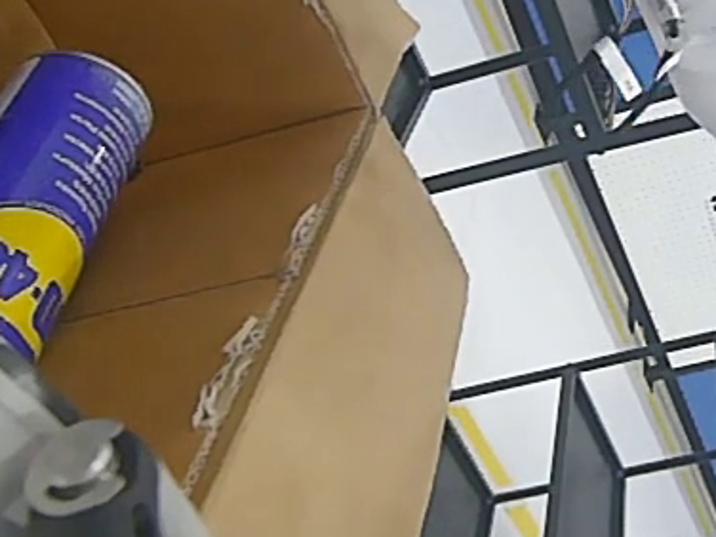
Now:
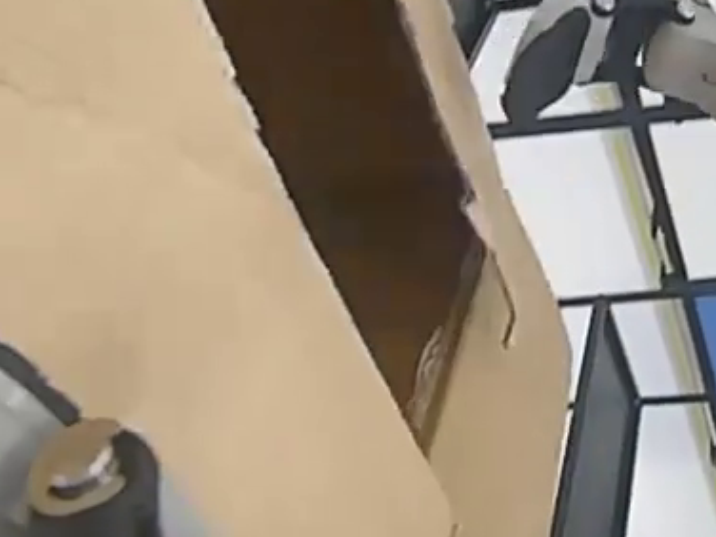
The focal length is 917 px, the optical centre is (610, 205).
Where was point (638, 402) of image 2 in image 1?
[621, 473]
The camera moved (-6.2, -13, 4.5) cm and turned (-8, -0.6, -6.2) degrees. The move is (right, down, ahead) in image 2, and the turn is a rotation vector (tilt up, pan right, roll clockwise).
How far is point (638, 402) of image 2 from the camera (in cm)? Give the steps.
In image 1: (621, 473)
Lens distortion: small
Without the rotation = (621, 473) rotated by (8, 0.6, 6.2) degrees = (609, 339)
Shift in y = 339 − 402 = -63 px
Pixels from centre = 339 − 205 = 134 px
Depth = (focal length × move down − pixels from centre × move ahead) ÷ shift = (917 × (-13) − 134 × 4.5) ÷ (-63) = (-11921 − 603) ÷ (-63) = -12524 ÷ (-63) = 198.8 cm
